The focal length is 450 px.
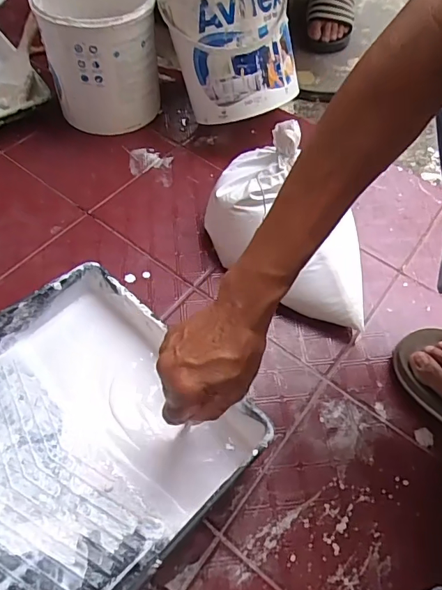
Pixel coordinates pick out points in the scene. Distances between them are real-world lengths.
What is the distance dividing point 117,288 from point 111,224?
0.582 ft

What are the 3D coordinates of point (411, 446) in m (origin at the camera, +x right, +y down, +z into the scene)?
(0.206, 0.163, 0.494)

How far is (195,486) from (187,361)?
0.16 m

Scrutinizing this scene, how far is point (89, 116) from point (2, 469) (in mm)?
544

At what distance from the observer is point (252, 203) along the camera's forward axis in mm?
543

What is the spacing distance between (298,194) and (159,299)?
1.010 ft

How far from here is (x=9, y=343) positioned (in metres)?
0.48

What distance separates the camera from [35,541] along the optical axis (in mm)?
371

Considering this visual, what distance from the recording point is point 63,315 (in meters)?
0.51

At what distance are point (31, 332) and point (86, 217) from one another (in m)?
0.21

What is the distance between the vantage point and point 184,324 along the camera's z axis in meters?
0.35

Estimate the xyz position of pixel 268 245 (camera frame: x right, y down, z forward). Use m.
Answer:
(0.033, -0.036, 0.317)

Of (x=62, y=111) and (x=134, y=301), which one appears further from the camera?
(x=62, y=111)

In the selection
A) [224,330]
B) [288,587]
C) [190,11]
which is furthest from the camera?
[190,11]

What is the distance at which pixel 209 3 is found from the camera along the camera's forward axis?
57.8 cm

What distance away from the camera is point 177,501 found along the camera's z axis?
1.355 feet

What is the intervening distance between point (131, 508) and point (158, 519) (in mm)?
26

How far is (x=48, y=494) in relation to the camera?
15.58 inches

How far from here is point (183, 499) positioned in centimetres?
41.6

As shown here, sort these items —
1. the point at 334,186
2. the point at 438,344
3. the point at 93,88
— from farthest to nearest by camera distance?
the point at 93,88 > the point at 438,344 > the point at 334,186

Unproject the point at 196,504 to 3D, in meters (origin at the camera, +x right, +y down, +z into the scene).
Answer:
(-0.022, 0.189, 0.415)

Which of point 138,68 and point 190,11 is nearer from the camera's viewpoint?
point 190,11
